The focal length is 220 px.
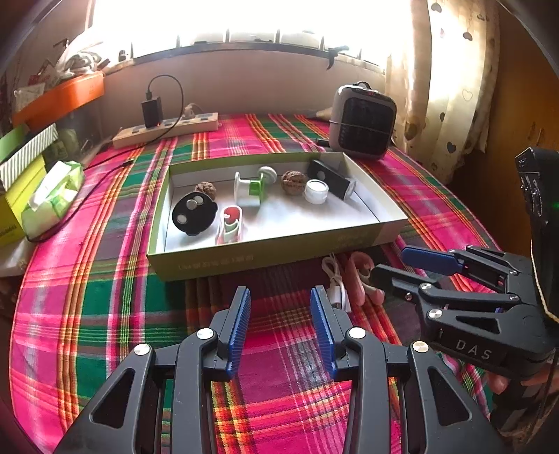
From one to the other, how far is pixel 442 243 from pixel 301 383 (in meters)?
0.24

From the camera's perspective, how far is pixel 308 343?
5.48 inches

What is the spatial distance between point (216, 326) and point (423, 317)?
0.10 metres

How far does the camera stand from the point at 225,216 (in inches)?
7.61

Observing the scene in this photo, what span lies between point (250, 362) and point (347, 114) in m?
0.36

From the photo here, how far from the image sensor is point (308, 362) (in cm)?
13.0

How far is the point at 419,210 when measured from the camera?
0.887 feet

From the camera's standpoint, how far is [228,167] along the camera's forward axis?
253 mm

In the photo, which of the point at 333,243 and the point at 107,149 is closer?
the point at 333,243

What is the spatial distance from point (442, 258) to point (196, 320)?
7.77 inches

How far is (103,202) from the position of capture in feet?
0.74

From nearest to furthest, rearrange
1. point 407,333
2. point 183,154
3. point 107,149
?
point 407,333 < point 183,154 < point 107,149

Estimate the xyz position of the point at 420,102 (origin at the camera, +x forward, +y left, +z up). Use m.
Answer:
(0.378, -0.362, 0.345)

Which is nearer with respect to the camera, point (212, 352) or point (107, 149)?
point (212, 352)

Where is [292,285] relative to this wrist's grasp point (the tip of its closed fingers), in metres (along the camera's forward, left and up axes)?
(0.042, -0.011, -0.005)

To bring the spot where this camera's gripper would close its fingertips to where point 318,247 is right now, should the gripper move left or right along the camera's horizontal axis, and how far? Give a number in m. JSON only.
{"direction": "right", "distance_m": 0.034}

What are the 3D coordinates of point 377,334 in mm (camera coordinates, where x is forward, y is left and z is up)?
(144, -78, -76)

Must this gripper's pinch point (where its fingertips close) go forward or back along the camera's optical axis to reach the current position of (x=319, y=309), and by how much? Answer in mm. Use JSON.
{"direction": "back", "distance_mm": 35}

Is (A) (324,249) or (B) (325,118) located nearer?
(A) (324,249)

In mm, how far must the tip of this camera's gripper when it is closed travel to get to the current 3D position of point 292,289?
41

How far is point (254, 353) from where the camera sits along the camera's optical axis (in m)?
0.13

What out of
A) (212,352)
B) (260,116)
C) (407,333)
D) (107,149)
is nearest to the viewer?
(212,352)

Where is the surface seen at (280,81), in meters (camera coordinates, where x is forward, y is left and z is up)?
(0.493, -0.004, 0.440)

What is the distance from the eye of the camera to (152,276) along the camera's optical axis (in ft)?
0.54

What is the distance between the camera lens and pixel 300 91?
20.66 inches

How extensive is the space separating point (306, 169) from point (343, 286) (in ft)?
0.60

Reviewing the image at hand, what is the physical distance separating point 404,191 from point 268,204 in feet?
0.75
